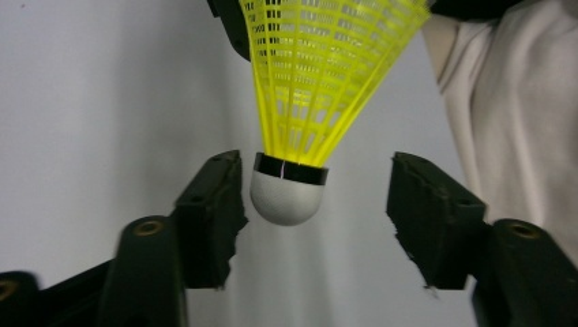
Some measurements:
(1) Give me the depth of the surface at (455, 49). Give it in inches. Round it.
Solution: Approx. 11 inches.
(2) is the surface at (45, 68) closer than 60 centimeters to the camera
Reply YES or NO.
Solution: YES.
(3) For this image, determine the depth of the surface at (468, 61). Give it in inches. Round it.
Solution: Approx. 10 inches.
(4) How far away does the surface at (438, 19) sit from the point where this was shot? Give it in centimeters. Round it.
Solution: Approx. 30 centimeters.
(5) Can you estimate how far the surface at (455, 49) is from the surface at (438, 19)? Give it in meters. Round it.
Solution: Approx. 0.06 meters.
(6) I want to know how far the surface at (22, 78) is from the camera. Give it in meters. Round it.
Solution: Approx. 0.23 meters.
